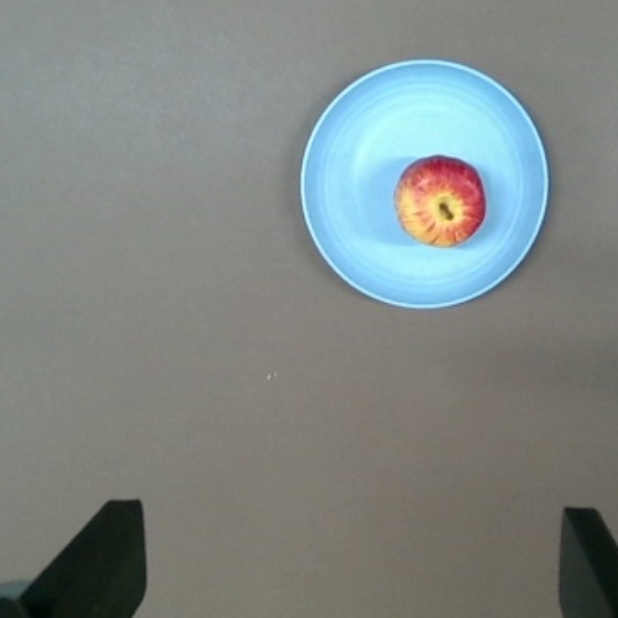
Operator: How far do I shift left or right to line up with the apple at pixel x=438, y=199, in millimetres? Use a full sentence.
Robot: To line the gripper up with the apple at pixel x=438, y=199, it needs to move 40 mm to the right.
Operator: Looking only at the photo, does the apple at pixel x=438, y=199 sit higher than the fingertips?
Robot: Yes.
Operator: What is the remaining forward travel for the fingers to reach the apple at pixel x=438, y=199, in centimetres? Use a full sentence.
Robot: The axial distance from the jaws to the apple at pixel x=438, y=199 is 38 cm.
